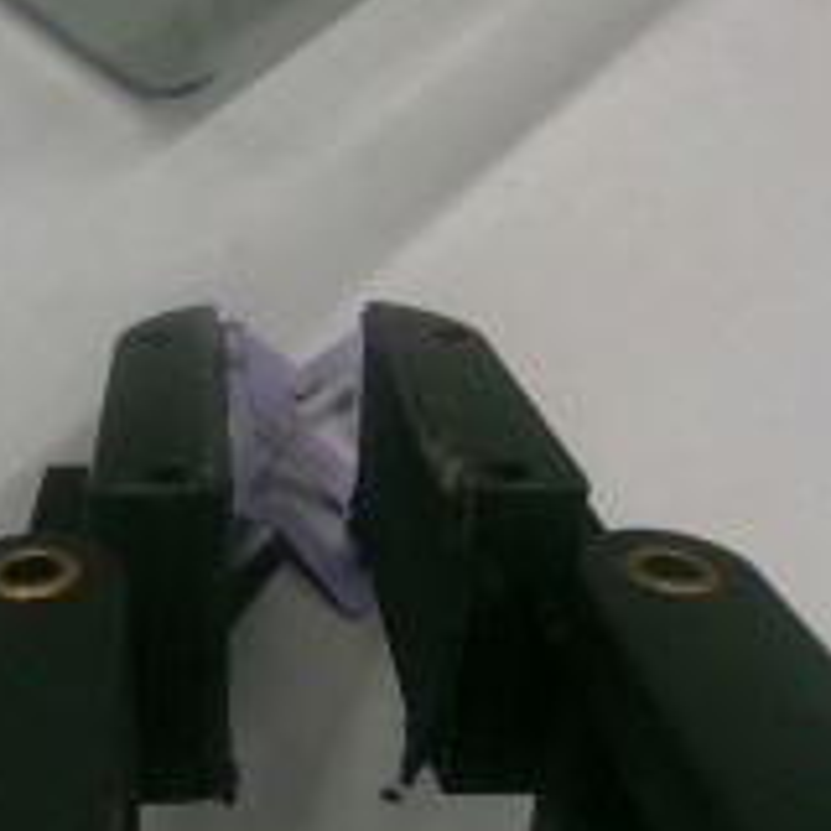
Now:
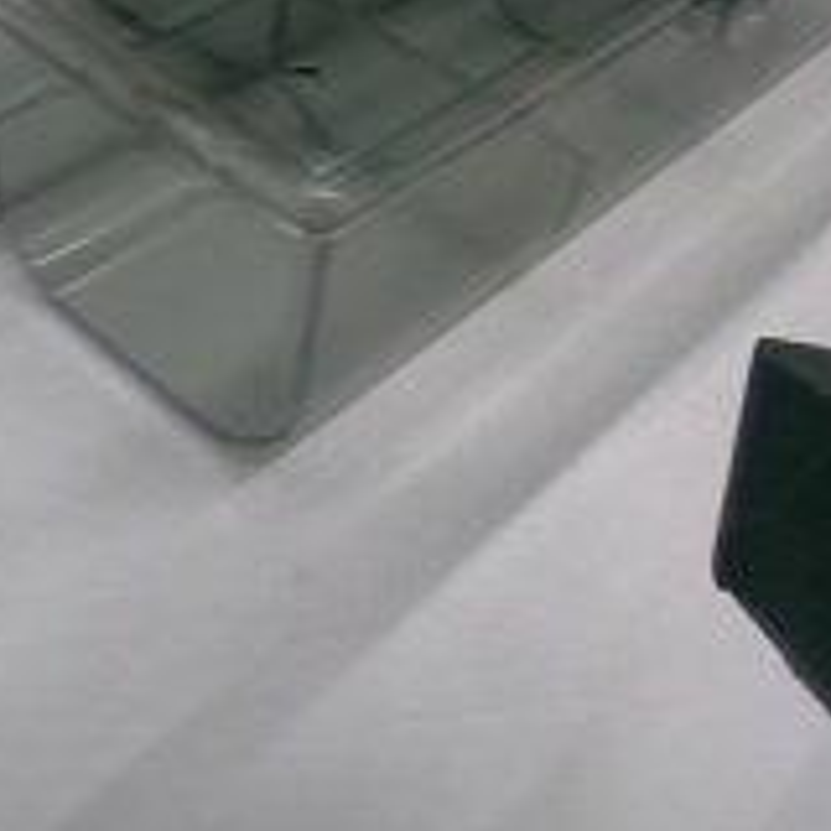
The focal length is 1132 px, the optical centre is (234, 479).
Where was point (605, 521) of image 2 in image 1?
[593, 175]
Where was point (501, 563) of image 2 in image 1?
[469, 225]
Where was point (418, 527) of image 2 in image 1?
[373, 188]
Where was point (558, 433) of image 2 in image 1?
[541, 77]
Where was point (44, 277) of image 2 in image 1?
out of view
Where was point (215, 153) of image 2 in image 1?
out of view
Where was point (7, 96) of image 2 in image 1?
out of view
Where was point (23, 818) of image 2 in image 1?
out of view
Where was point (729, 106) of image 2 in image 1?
out of view
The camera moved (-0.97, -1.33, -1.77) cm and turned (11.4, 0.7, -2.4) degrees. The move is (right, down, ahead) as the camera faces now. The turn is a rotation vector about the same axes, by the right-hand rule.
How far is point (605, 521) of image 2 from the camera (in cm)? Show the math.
Match in image 1: (593, 175)
Lens distortion: small
With the camera's turn undone = (593, 175) rotated by (-11.4, -0.7, 2.4) degrees = (574, 422)
Parallax in y = 422 - 521 = -99 px
Pixels from centre = 422 - 479 = -57 px
Depth = (focal length * move down - pixels from centre * move ahead) / parallax = (1132 * (-1.33) - (-57) * (-1.77)) / (-99) = (-1505.56 - 100.89) / (-99) = -1606.45 / (-99) = 16.2 cm
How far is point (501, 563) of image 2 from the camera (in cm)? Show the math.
Match in image 1: (469, 225)
Lens distortion: small
With the camera's turn undone = (469, 225) rotated by (-11.4, -0.7, 2.4) degrees = (455, 464)
Parallax in y = 464 - 563 = -99 px
Pixels from centre = 464 - 479 = -15 px
Depth = (focal length * move down - pixels from centre * move ahead) / parallax = (1132 * (-1.33) - (-15) * (-1.77)) / (-99) = (-1505.56 - 26.55) / (-99) = -1532.11 / (-99) = 15.5 cm
